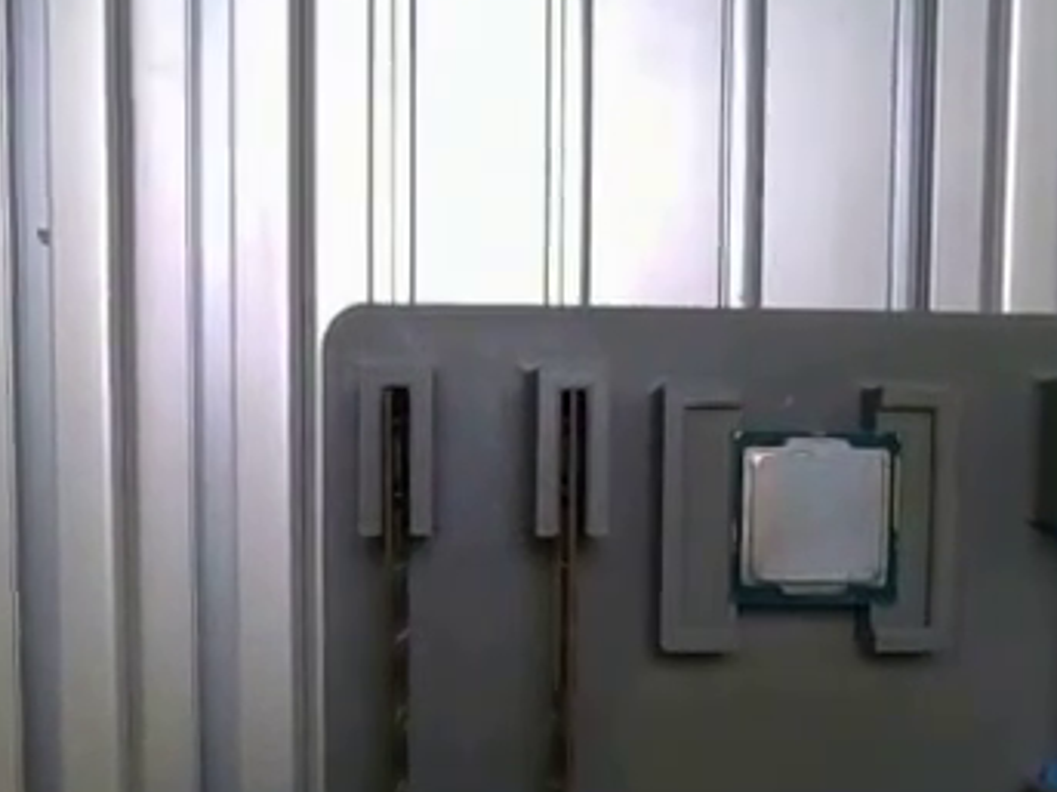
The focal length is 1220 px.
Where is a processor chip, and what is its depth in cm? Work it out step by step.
Location: (821, 528)
Edges: (816, 436), (816, 602)
Size in pixels = 602 - 436 = 166 px
Actual size ≈ 3.6 cm
Distance from the camera = focal length * actual size / size in pixels = 1220 * 3.6 / 166 = 26.5 cm
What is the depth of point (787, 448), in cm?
25.8
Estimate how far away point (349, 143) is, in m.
0.267
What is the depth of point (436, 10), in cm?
26.6
